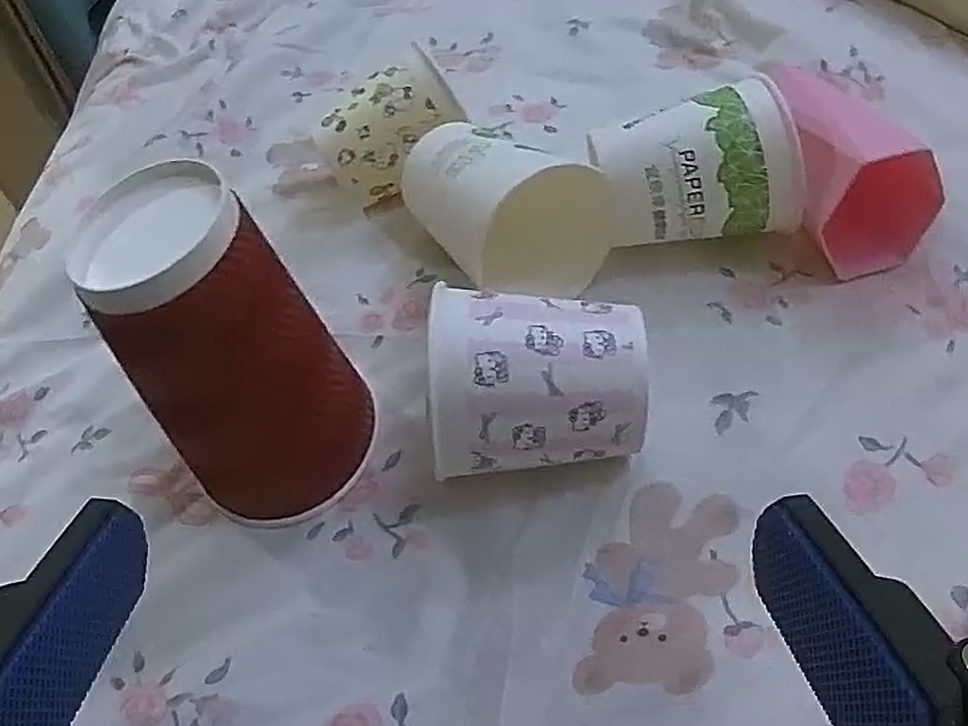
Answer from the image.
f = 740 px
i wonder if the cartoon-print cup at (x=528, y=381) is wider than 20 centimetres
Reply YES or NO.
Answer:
NO
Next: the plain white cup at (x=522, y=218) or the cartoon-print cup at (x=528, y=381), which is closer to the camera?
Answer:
That would be the cartoon-print cup.
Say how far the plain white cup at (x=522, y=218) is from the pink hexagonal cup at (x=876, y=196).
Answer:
Somewhere around 14.5 centimetres.
